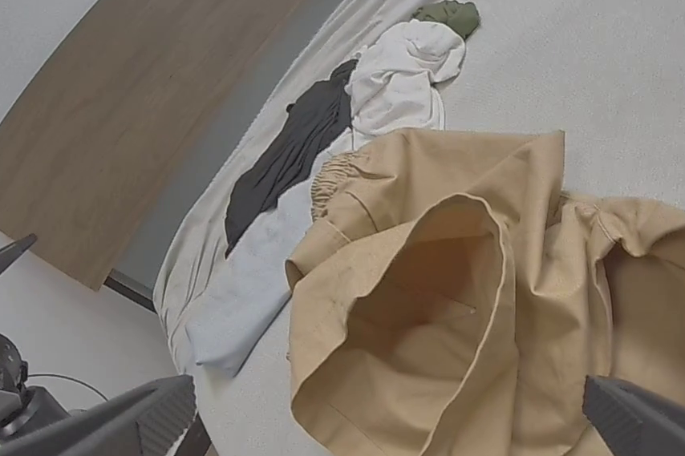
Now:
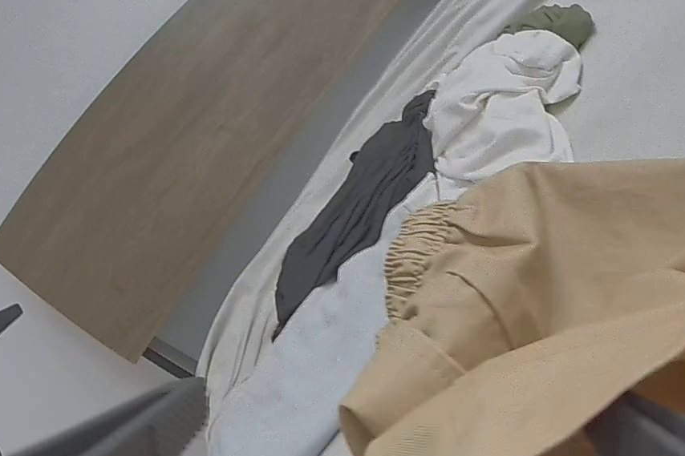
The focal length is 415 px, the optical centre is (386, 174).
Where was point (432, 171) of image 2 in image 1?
[349, 126]
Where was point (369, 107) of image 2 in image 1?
[304, 62]
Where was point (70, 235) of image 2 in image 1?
[35, 178]
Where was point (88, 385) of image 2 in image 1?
[55, 313]
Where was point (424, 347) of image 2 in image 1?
[330, 229]
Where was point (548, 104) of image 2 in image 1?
[434, 82]
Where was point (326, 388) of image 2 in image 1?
[272, 281]
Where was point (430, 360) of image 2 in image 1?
[333, 235]
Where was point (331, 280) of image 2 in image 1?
[273, 207]
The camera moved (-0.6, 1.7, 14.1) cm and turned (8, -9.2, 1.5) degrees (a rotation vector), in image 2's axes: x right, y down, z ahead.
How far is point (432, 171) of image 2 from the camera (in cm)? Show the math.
Match in image 1: (349, 126)
Lens distortion: small
With the camera's turn undone = (349, 126) rotated by (-8, 9.2, -1.5) degrees = (415, 184)
Shift in x = 415 - 432 = -17 px
Pixels from centre = 415 - 386 = 29 px
Depth = (focal length * move right - pixels from centre * move ahead) / shift = (415 * (-0.6) - 29 * 14.1) / (-17) = (-249 - 408.9) / (-17) = -657.9 / (-17) = 38.7 cm
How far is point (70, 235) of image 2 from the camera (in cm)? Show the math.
Match in image 1: (35, 178)
Lens distortion: too large to triangulate
Depth by eye ≈ 71.0 cm
